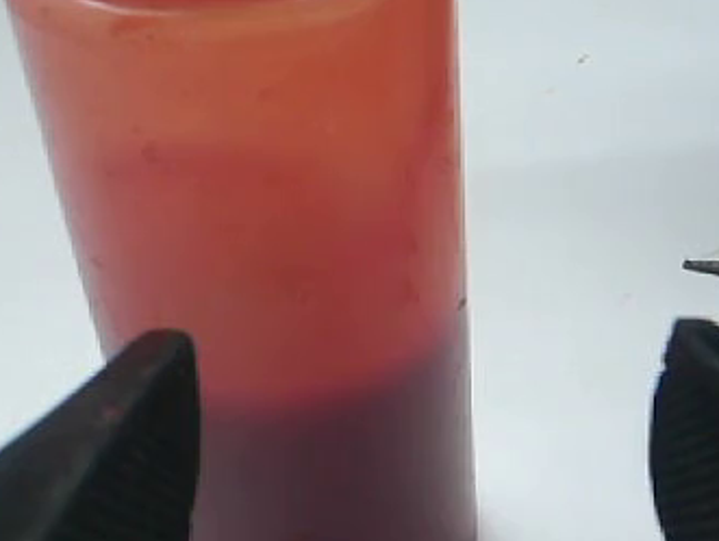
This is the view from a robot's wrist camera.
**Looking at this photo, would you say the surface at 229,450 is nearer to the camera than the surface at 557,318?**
yep

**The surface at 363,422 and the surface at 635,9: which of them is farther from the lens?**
the surface at 635,9

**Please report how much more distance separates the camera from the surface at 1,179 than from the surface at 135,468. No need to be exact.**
28cm

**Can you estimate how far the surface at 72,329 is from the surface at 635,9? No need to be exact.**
28cm

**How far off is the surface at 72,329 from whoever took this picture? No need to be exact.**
32cm

